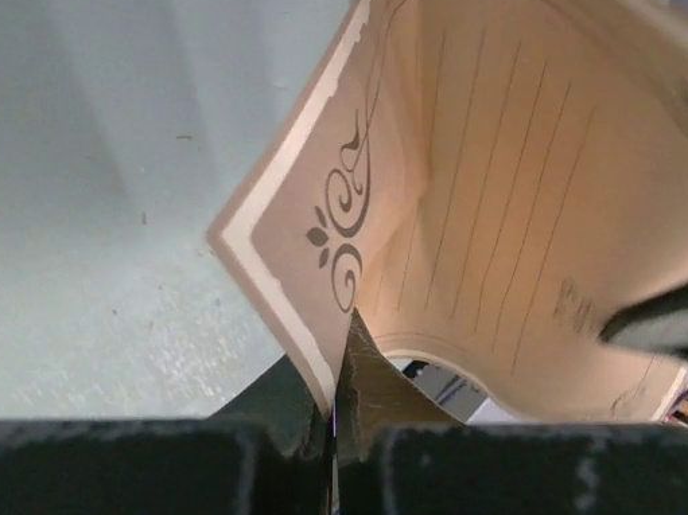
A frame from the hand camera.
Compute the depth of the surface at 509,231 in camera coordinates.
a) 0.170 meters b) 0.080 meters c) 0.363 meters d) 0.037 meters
a
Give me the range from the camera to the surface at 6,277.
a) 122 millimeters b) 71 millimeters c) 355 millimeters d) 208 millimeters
d
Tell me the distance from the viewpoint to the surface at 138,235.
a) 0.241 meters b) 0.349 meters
a
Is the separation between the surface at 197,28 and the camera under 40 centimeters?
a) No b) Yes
b
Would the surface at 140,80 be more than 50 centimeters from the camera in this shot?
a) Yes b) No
b
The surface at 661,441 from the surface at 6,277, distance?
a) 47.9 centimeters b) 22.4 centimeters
b
